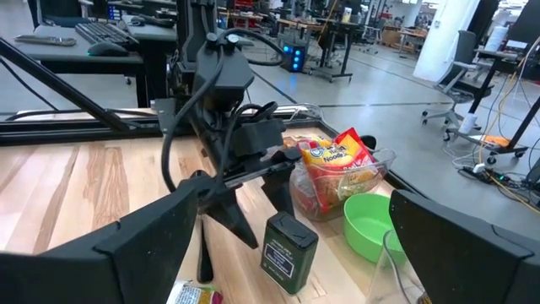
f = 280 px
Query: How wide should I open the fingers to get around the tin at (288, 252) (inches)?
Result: 2.3 inches
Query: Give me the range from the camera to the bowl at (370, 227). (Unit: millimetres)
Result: 442 millimetres
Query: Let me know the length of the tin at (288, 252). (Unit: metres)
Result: 0.086 metres
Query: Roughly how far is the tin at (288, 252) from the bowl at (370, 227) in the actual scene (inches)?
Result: 7.8 inches
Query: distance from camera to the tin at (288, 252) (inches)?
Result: 12.0 inches
